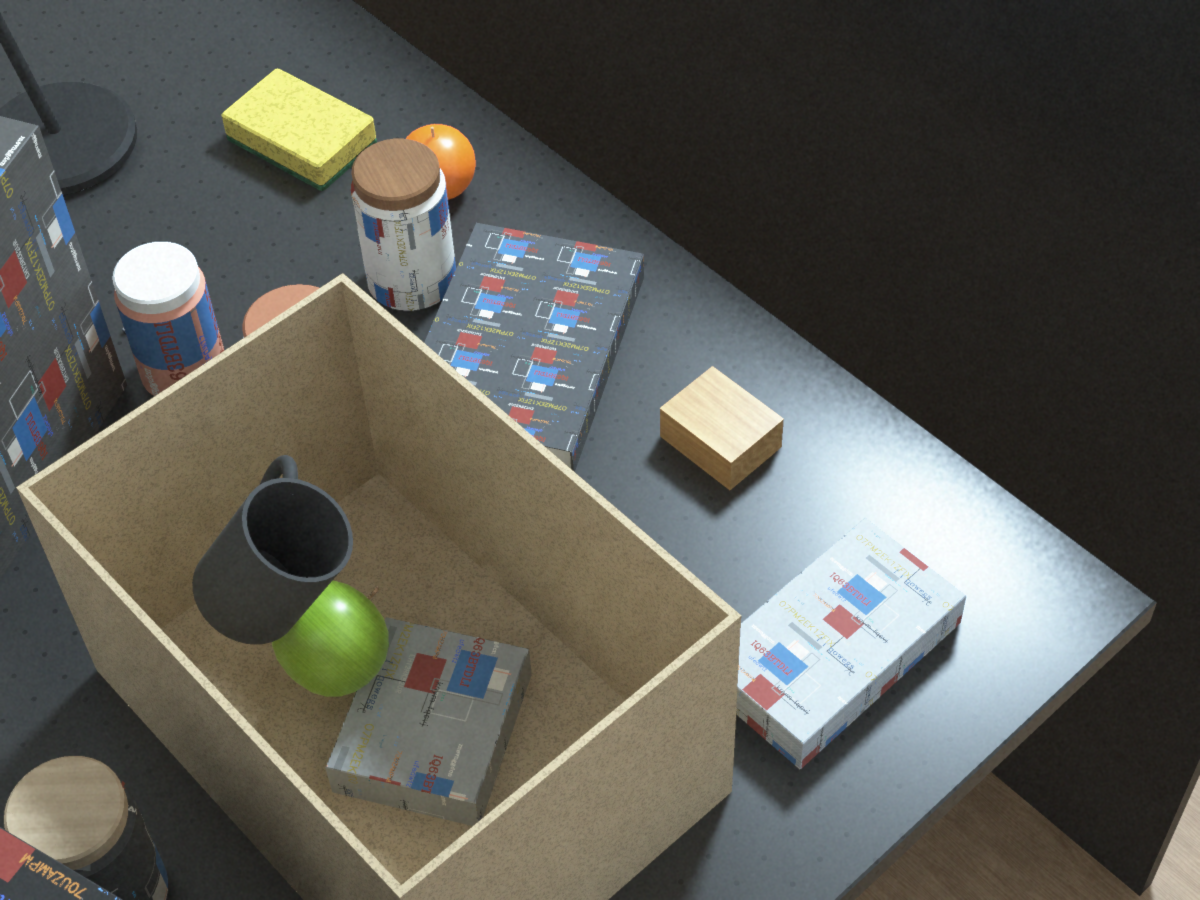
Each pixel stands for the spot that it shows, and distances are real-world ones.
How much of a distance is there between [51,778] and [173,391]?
0.840ft

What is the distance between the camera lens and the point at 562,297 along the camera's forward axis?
158.5 cm

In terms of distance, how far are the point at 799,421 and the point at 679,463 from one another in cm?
10.1

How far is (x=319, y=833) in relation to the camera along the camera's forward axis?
1137 mm

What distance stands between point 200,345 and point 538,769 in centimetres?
43.2

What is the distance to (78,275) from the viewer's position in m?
1.460

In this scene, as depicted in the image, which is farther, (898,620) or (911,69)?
(911,69)

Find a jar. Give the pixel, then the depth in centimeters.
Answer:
(403,223), 153.2 centimeters

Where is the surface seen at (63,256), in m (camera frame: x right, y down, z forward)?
(-0.387, -0.139, 1.433)

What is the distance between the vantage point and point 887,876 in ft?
7.048

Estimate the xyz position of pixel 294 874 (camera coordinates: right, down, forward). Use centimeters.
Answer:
(-19.6, 27.3, 127.9)

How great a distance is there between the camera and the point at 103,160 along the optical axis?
1710 mm

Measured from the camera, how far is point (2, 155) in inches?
52.70

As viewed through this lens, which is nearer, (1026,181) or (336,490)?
(336,490)

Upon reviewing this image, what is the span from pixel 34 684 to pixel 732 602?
0.502 metres

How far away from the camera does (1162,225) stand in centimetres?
150.6

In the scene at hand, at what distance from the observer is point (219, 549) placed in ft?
4.108

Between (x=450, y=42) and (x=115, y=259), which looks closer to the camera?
(x=115, y=259)

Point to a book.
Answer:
[538,328]
